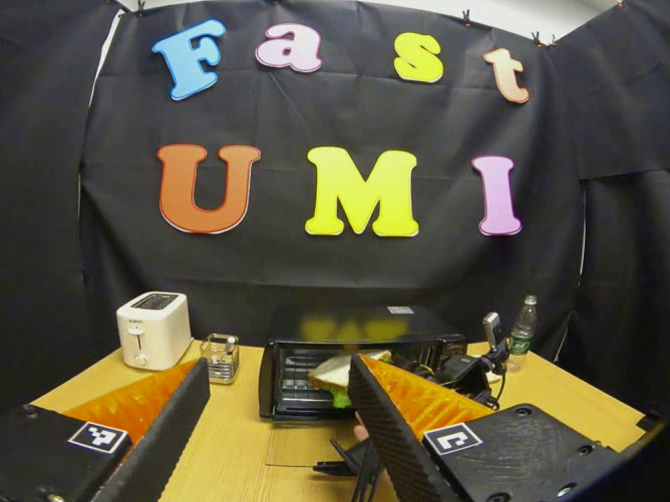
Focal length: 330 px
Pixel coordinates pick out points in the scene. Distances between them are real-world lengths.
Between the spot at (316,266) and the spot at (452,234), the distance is 41.8 cm.
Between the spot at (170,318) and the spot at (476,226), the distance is 87.0 cm.
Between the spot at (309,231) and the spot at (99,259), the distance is 64.2 cm.
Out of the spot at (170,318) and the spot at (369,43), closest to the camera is the spot at (170,318).
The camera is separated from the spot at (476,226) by 91.9 cm.
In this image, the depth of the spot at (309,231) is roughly 88.1 cm.
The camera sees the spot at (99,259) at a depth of 77.2 cm.
